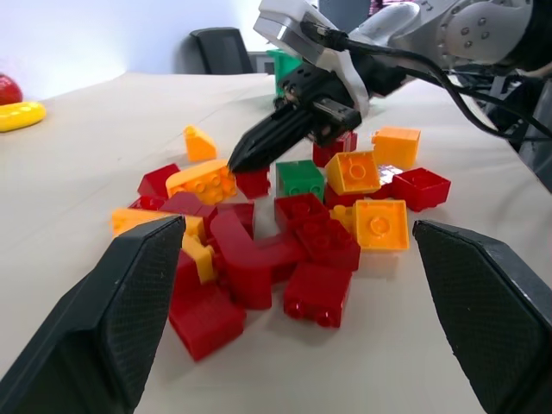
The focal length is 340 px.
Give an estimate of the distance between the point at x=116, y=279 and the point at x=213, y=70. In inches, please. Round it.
I get 46 inches.
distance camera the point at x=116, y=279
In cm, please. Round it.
Its depth is about 6 centimetres.
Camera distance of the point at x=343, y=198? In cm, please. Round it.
Approximately 26 centimetres.
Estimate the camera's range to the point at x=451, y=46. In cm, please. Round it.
I'd estimate 25 centimetres.
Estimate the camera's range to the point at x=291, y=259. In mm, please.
203 millimetres.
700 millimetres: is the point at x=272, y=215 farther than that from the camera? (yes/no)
No
